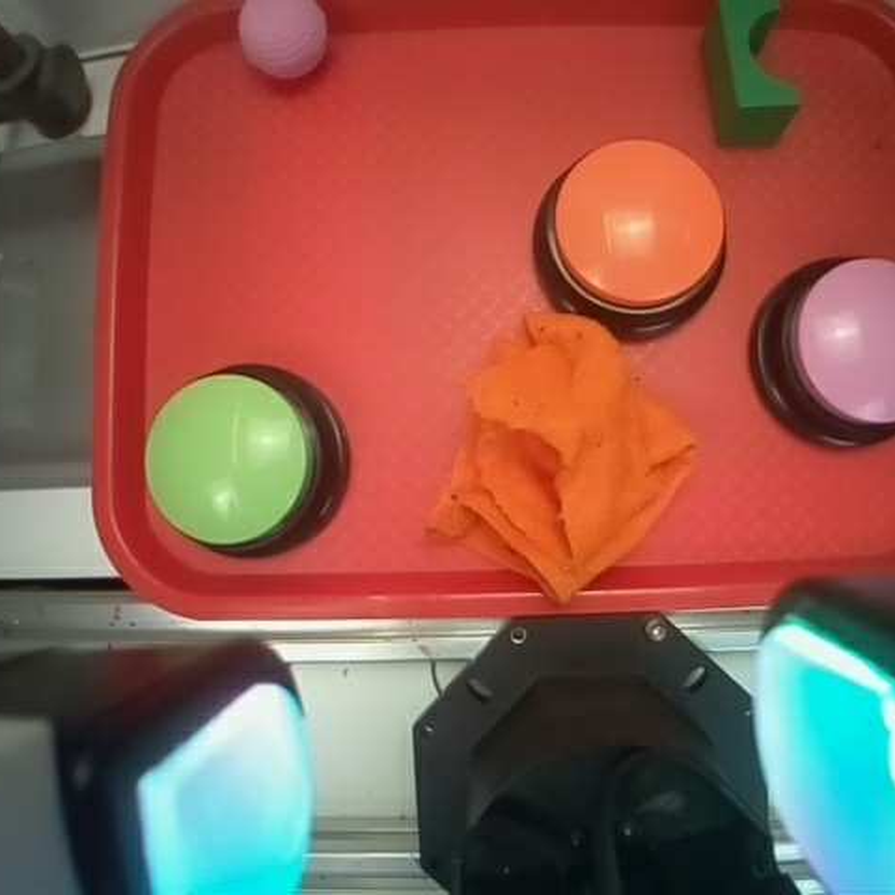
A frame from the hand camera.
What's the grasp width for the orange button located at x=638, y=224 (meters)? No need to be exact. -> 0.07
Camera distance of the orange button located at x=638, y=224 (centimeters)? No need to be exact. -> 25
